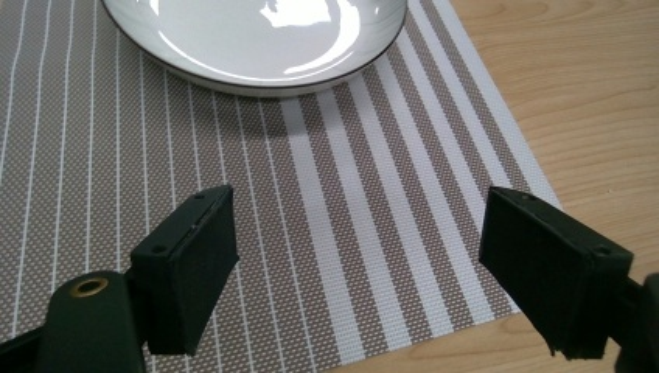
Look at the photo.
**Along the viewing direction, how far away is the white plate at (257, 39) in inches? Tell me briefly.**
8.5 in or so.

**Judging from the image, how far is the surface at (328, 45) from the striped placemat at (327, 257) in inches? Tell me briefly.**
About 5.6 in apart.

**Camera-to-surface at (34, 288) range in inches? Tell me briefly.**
Roughly 5.6 in.

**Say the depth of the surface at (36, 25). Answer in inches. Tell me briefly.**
It's roughly 7.8 in from the lens.

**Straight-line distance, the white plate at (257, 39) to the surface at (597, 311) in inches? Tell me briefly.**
Somewhere around 8.5 in.

